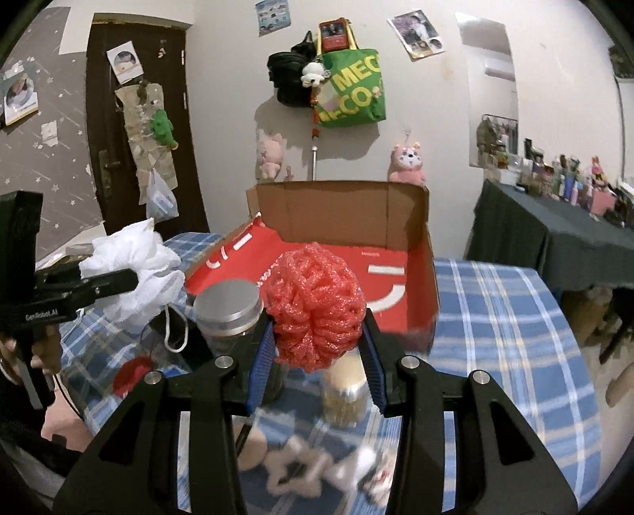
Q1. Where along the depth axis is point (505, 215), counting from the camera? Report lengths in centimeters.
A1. 75.7 cm

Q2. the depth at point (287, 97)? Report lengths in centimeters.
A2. 103.4 cm

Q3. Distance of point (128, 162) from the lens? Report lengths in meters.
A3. 1.026 m

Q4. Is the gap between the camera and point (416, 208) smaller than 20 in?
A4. yes

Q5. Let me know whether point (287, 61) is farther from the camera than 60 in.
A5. no

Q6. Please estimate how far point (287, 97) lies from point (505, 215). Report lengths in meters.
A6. 1.128 m

